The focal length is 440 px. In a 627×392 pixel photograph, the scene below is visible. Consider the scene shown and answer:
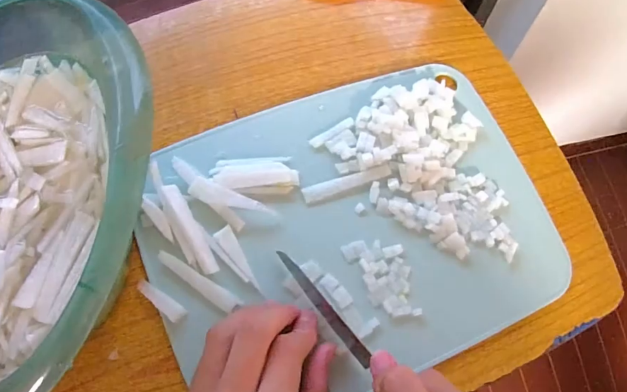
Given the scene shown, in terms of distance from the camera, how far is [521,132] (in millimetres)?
344

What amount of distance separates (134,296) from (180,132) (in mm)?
132

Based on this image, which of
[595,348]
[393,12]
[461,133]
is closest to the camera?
[461,133]

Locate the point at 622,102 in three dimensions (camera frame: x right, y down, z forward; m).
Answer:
(0.973, -0.348, 1.125)

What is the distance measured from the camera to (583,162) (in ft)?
4.227

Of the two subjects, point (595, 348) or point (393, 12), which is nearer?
point (393, 12)

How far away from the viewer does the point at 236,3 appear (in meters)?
0.387

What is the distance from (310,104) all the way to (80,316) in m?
0.229

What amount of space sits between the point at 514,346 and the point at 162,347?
0.245 m

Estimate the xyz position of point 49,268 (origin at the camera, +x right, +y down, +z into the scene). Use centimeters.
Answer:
(-15.3, 3.6, 21.7)

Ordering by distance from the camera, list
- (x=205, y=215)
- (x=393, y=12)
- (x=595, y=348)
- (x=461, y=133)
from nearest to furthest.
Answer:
(x=205, y=215) → (x=461, y=133) → (x=393, y=12) → (x=595, y=348)

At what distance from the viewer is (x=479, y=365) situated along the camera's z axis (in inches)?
10.48

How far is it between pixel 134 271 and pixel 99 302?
0.100 meters

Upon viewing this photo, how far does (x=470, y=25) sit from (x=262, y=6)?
0.199m

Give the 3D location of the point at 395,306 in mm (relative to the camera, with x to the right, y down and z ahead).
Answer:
(53, 71, 273)

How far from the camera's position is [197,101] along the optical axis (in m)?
0.342

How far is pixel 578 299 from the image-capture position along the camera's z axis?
0.288m

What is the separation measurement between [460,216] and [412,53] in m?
0.159

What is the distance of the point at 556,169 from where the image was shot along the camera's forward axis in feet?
1.095

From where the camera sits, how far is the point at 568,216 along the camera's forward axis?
31.6cm

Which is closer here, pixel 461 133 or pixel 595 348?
pixel 461 133

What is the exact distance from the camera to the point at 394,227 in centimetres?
29.6
